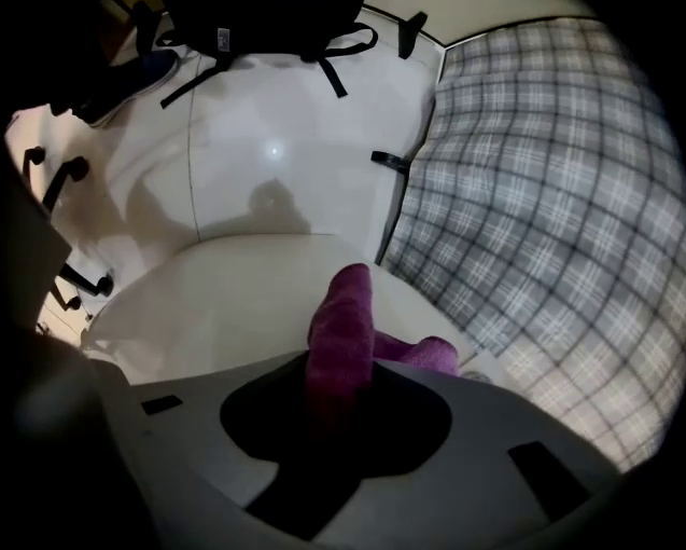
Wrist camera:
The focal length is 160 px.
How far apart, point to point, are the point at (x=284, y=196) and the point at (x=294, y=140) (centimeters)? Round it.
13 centimeters.

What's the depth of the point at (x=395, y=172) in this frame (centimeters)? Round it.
41 centimeters.

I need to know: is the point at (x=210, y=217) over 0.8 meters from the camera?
No.

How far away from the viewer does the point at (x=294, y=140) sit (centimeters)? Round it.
30 centimeters.

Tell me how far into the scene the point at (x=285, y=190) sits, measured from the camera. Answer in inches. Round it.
14 inches.

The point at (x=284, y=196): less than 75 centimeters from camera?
Yes.

